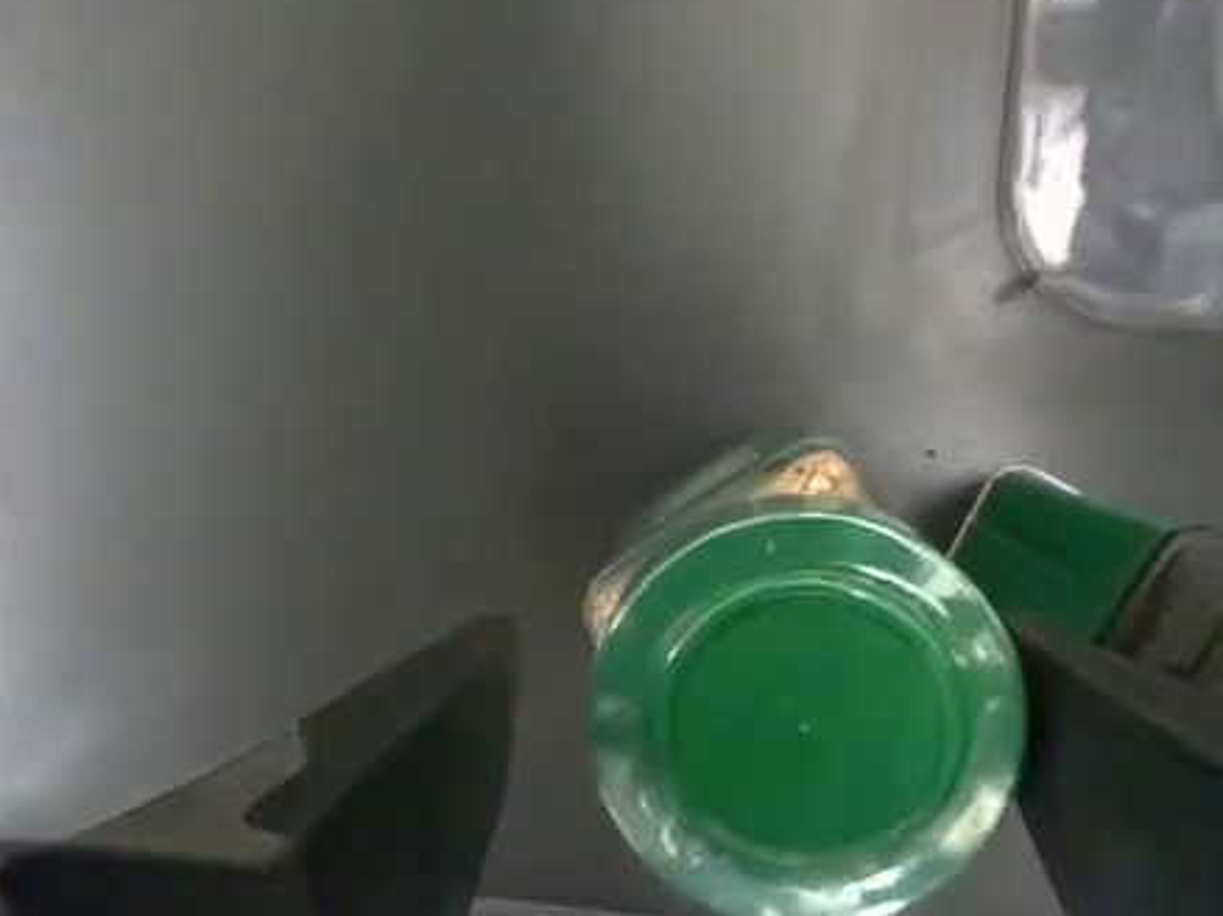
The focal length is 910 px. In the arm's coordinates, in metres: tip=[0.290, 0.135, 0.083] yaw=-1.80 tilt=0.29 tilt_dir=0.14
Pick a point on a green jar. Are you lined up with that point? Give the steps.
Green jar: pixel (811, 691)
Going straight down, the gripper lands at: (756, 648)
Offset right in the image ~ 0.005 m
Offset up in the image ~ 0.000 m
Image right, in the arm's axes = (cos(yaw), sin(yaw)) = (cos(-1.80), sin(-1.80)) = (-0.227, -0.974)
Image up, in the arm's axes = (-sin(yaw), cos(yaw)) = (0.974, -0.227)
Move = offset right * image right + offset up * image up = 0.005 * (-0.227, -0.974) + 0.000 * (0.974, -0.227) = (-0.001, -0.005) m
Goal = tip + move = (0.290, 0.135) + (-0.001, -0.005) = (0.289, 0.130) m
Distance to move = sqrt((-0.001)**2 + (-0.005)**2) = 0.005 m
Lined up (within 0.02 m)? 0.005 < 0.02, so yes
